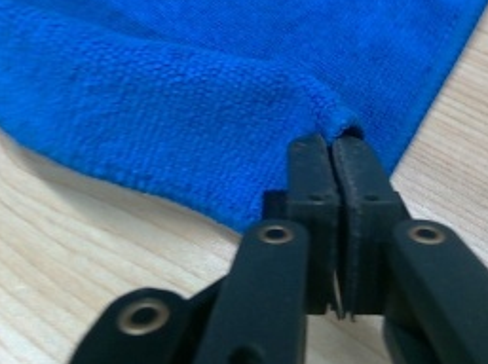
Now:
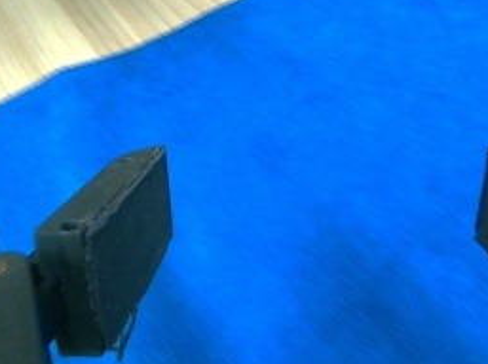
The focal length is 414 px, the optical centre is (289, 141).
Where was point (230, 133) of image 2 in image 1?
out of view
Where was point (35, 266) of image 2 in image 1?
on the gripper
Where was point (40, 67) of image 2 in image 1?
out of view
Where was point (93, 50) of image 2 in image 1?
out of view
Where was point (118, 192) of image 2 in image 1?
on the gripper
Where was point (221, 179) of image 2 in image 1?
out of view
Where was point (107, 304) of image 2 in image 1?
on the gripper
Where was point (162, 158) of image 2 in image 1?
on the gripper
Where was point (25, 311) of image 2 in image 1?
on the gripper
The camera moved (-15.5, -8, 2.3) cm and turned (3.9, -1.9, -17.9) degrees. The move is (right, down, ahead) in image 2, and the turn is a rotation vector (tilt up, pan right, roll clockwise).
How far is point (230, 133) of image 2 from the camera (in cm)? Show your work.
Same point in image 1: out of view, so can't triangulate
Depth: about 17.3 cm
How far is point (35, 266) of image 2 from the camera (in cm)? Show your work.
Same point in image 1: it moves with the camera, so can't triangulate
Depth: about 6.4 cm
